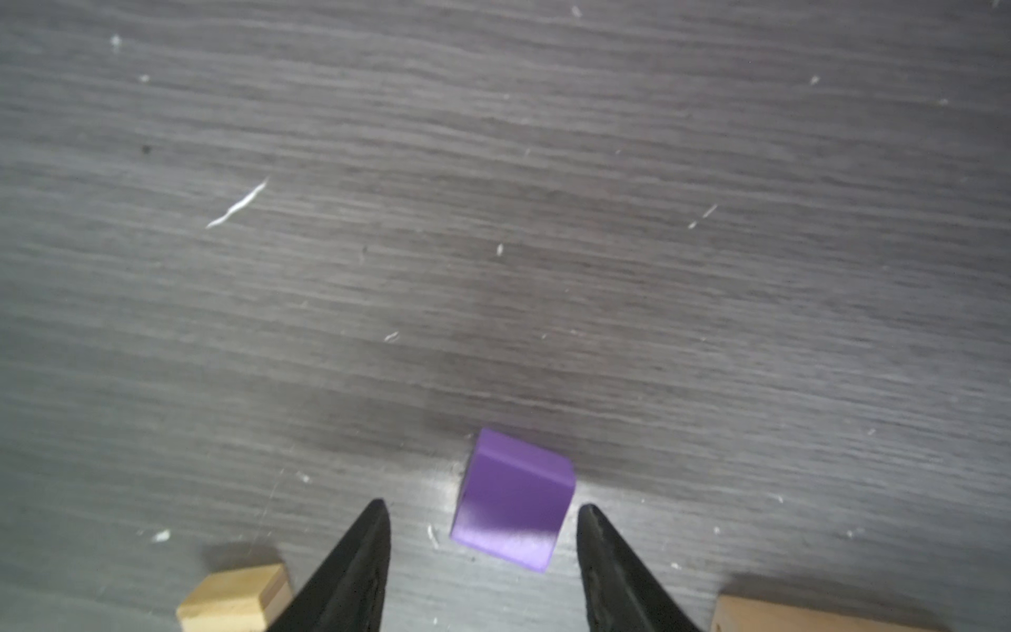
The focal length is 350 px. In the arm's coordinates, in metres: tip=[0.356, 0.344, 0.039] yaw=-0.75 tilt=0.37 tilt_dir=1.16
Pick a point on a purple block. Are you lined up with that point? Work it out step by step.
Purple block: pixel (511, 503)
Where the gripper would land: (485, 501)
Error right in the picture: about 0.007 m
Error up in the picture: about 0.000 m
Picture right, in the arm's axes = (cos(yaw), sin(yaw)) = (cos(-0.75), sin(-0.75)) = (0.732, -0.682)
Picture up, in the arm's axes = (-sin(yaw), cos(yaw)) = (0.682, 0.732)
Move = error right * picture right + error up * picture up = 0.007 * (0.732, -0.682) + 0.000 * (0.682, 0.732) = (0.005, -0.005) m
New position = tip + move = (0.356, 0.344) + (0.005, -0.005) = (0.361, 0.339) m
Length of the move = sqrt(0.005^2 + (-0.005)^2) = 0.007 m
Lined up (within 0.02 m)? 0.007 < 0.02, so yes
